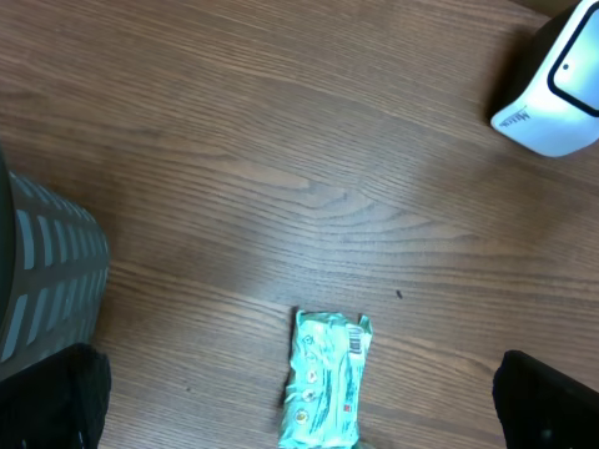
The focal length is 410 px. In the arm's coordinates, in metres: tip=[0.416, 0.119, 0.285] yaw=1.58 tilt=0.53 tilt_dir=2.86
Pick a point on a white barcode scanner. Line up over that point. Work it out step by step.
White barcode scanner: pixel (593, 50)
Spot straight below the gripper: (244, 276)
Offset right in the image: about 0.300 m
Offset up in the image: about 0.206 m
Image right, in the arm's axes = (cos(yaw), sin(yaw)) = (cos(1.58), sin(1.58)) = (-0.009, 1.000)
Image up, in the arm's axes = (-sin(yaw), cos(yaw)) = (-1.000, -0.009)
Move = offset right * image right + offset up * image up = 0.300 * (-0.009, 1.000) + 0.206 * (-1.000, -0.009) = (-0.209, 0.298) m
Goal = tip + move = (0.416, 0.119) + (-0.209, 0.298) = (0.207, 0.417) m
Length of the move = sqrt((-0.209)^2 + 0.298^2) = 0.364 m
Lined up to begin with (within 0.02 m)? 0.364 >= 0.02, so no
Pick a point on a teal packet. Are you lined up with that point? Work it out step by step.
Teal packet: pixel (330, 338)
Spot straight below the gripper: (244, 276)
Offset right in the image: about 0.078 m
Offset up in the image: about -0.055 m
Image right, in the arm's axes = (cos(yaw), sin(yaw)) = (cos(1.58), sin(1.58)) = (-0.009, 1.000)
Image up, in the arm's axes = (-sin(yaw), cos(yaw)) = (-1.000, -0.009)
Move = offset right * image right + offset up * image up = 0.078 * (-0.009, 1.000) + (-0.055) * (-1.000, -0.009) = (0.054, 0.078) m
Goal = tip + move = (0.416, 0.119) + (0.054, 0.078) = (0.470, 0.197) m
Length of the move = sqrt(0.054^2 + 0.078^2) = 0.095 m
Lined up (within 0.02 m)? 0.095 >= 0.02, so no
